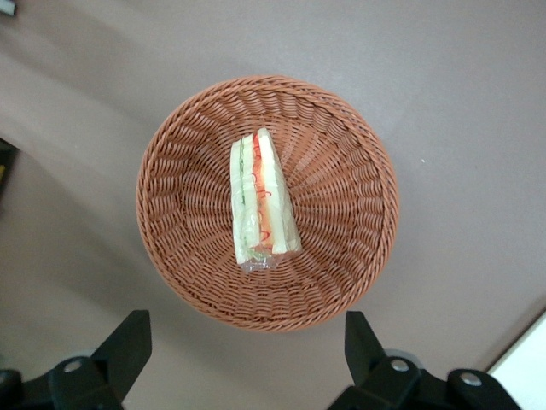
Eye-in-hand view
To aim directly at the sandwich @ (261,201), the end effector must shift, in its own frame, up.
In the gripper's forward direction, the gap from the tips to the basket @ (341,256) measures 25 centimeters.
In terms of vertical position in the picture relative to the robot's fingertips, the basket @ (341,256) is further up.
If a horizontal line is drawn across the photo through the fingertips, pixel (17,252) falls above it.
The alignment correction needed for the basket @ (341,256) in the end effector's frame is 10 centimeters to the right and 5 centimeters down.
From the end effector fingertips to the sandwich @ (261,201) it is 17 centimeters.
